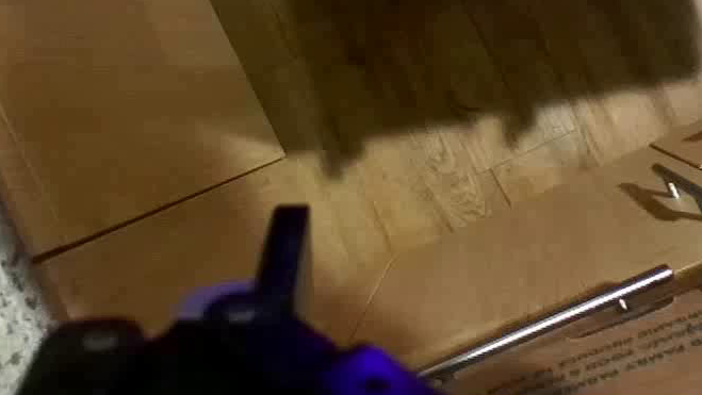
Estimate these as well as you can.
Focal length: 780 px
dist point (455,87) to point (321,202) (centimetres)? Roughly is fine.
29 centimeters.

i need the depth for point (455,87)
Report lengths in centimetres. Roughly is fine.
125 centimeters.

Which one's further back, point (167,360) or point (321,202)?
Point (321,202).

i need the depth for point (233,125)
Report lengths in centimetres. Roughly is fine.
111 centimeters.

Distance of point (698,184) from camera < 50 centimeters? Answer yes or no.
No.

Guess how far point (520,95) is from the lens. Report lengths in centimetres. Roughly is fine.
123 centimeters.

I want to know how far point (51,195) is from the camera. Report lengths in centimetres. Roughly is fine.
61 centimeters.

